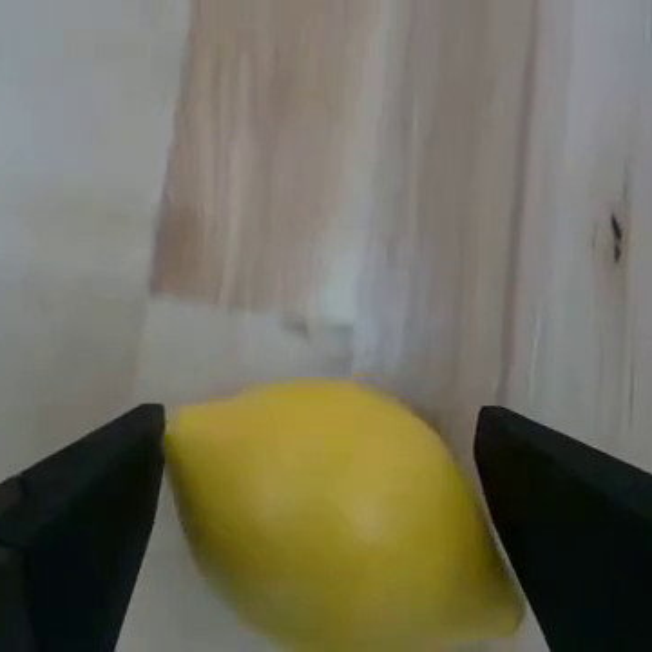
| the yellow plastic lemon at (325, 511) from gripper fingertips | 1 inch |
